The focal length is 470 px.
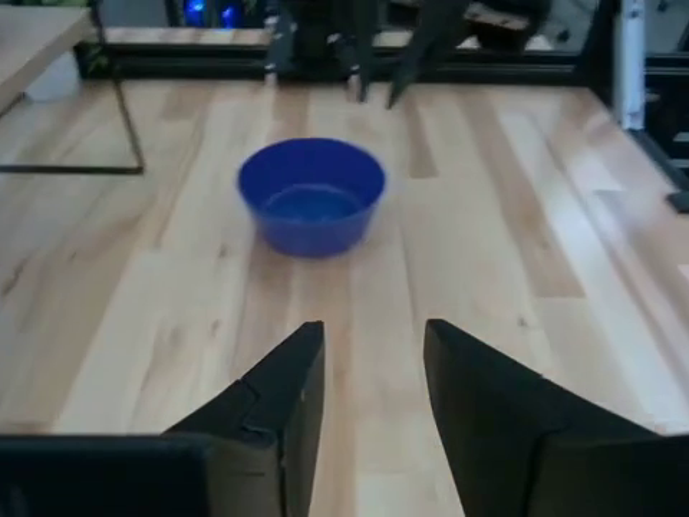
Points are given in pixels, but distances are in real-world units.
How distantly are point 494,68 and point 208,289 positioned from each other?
0.482m

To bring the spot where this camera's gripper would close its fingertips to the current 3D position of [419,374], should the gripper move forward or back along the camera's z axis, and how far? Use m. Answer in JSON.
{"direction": "forward", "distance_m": 0.189}

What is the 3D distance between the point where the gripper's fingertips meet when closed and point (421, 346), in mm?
213

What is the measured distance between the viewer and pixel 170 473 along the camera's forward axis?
0.035 metres

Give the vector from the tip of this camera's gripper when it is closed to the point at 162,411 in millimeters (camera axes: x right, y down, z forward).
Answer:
(-117, 71, 164)

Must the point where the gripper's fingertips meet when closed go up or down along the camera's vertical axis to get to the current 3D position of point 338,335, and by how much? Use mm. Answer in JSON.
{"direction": "down", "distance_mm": 33}

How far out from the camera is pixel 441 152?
49.4cm

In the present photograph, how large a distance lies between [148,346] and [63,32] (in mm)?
227

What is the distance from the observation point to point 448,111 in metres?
0.563

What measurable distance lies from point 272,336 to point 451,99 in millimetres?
411

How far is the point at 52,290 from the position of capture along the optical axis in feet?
1.115

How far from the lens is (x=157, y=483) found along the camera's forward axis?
3.5 centimetres

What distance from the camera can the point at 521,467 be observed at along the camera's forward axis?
0.064 metres

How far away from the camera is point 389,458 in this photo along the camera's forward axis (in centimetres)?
25.8

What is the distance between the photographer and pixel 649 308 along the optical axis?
345mm

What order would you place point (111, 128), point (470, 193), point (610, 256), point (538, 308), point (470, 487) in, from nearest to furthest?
point (470, 487), point (538, 308), point (610, 256), point (470, 193), point (111, 128)

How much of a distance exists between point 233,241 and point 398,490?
0.751 ft

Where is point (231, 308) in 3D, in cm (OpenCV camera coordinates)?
(-8.1, 3.6, 33.4)

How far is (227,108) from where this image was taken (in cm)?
55.5

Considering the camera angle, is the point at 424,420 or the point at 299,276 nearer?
the point at 424,420

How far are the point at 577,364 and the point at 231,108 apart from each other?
0.455m

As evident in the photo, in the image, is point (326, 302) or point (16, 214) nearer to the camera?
point (326, 302)

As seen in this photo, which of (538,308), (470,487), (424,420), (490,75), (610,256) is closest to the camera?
(470,487)

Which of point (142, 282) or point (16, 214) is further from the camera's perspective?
point (16, 214)

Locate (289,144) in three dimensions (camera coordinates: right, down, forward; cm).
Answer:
(-4.9, -10.0, 40.9)

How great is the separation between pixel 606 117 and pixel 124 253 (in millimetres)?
555

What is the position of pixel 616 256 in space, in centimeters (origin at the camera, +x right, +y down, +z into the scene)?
(22.4, -0.2, 38.5)
